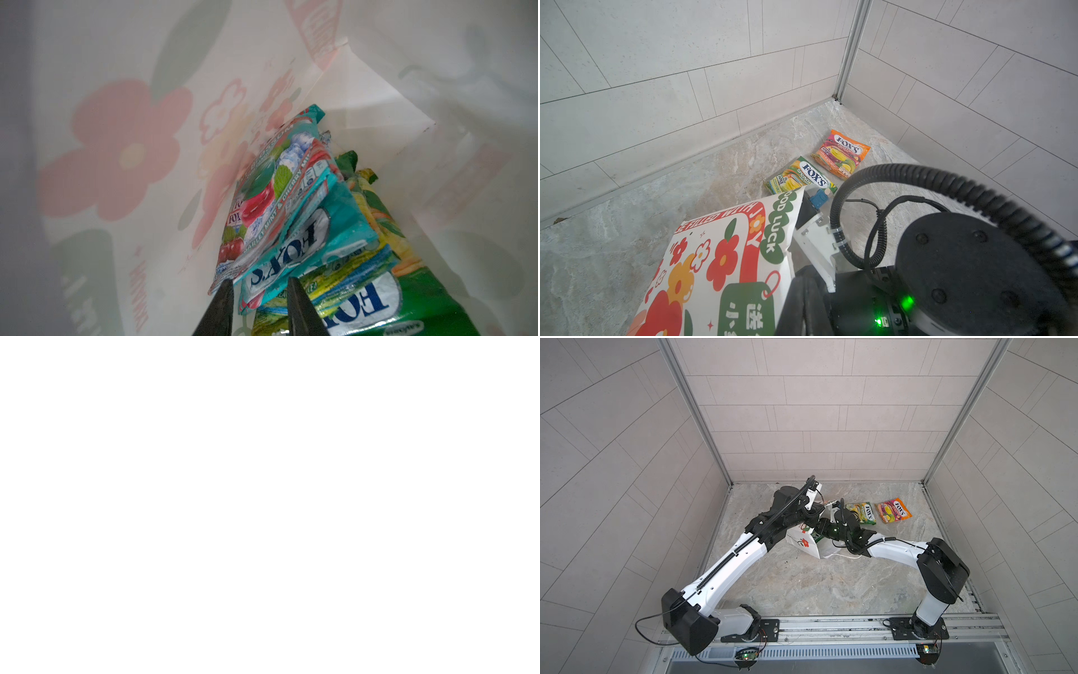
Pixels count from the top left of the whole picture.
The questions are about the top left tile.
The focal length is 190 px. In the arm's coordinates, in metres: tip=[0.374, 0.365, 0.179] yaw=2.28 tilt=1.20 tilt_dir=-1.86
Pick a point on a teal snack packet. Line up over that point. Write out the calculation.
Teal snack packet: at (305, 241)
Spot straight below the gripper: (321, 285)
Offset right in the picture: about 0.003 m
Offset up in the picture: about 0.024 m
Picture right, in the arm's axes = (cos(yaw), sin(yaw)) = (cos(2.28), sin(2.28)) = (-0.651, 0.759)
Picture up, in the arm's axes = (-sin(yaw), cos(yaw)) = (-0.759, -0.651)
Move = offset right * picture right + offset up * picture up = 0.003 * (-0.651, 0.759) + 0.024 * (-0.759, -0.651) = (-0.020, -0.013) m
New position = tip + move = (0.374, 0.365) + (-0.020, -0.013) = (0.354, 0.352) m
Length of the move = sqrt((-0.020)^2 + (-0.013)^2) = 0.024 m
Lined up before moving (within 0.02 m)? 0.024 >= 0.02, so no
